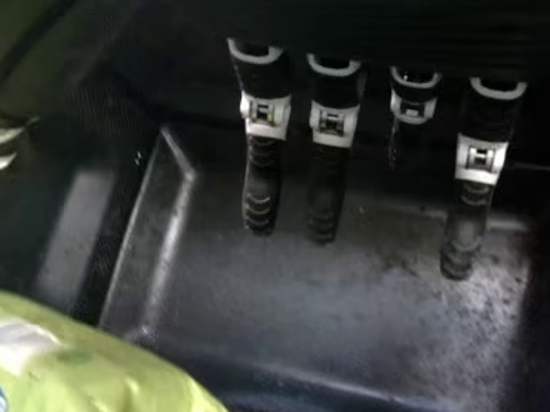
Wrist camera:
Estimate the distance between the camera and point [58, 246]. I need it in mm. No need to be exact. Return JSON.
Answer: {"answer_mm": 334}
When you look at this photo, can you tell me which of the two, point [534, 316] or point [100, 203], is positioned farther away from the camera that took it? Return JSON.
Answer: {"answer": "point [100, 203]"}
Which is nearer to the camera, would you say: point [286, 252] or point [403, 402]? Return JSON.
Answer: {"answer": "point [403, 402]"}
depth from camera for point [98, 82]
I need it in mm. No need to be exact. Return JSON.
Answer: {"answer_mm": 336}
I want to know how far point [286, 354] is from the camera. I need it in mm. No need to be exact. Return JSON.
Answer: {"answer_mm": 337}
